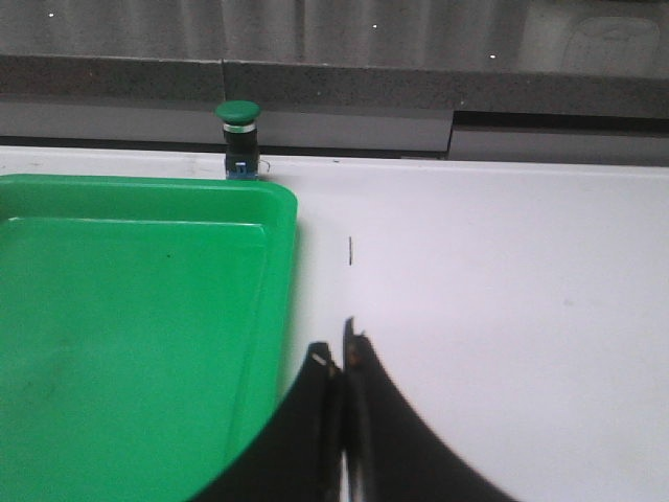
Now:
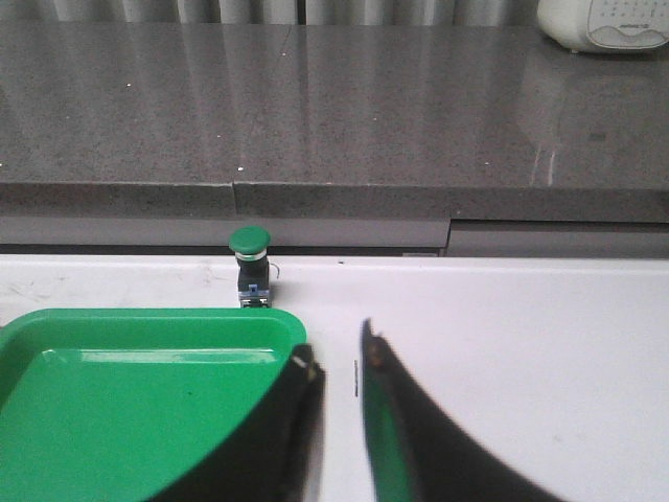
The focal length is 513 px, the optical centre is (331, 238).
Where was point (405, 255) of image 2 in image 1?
[403, 158]
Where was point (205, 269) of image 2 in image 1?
[190, 162]
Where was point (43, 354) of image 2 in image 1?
[10, 220]
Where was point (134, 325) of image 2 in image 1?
[111, 192]
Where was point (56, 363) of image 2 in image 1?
[25, 229]
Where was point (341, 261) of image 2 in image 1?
[336, 161]
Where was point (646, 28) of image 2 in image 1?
out of view
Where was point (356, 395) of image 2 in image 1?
[352, 264]
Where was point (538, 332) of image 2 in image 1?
[546, 218]
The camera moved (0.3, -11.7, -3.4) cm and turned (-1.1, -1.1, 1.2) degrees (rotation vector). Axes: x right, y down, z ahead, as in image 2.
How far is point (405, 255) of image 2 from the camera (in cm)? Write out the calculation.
Same point in image 1: (403, 158)
Lens distortion: small
With the camera's turn undone = (403, 158) rotated by (1.1, 1.1, -1.2) degrees = (412, 146)
Disparity in y = 146 - 255 = -109 px
Pixels from centre = 146 - 238 = -92 px
Depth = (focal length × move down - pixels from centre × move ahead) / disparity = (513 × (-11.7) - (-92) × (-3.4)) / (-109) = (-6002.1 - 312.8) / (-109) = -6314.9 / (-109) = 57.9 cm
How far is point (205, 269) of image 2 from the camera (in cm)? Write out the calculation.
Same point in image 1: (190, 162)
Lens distortion: small
With the camera's turn undone = (190, 162) rotated by (1.1, 1.1, -1.2) degrees = (198, 155)
Disparity in y = 155 - 269 = -114 px
Pixels from centre = 155 - 238 = -83 px
Depth = (focal length × move down - pixels from centre × move ahead) / disparity = (513 × (-11.7) - (-83) × (-3.4)) / (-114) = (-6002.1 - 282.2) / (-114) = -6284.3 / (-114) = 55.1 cm
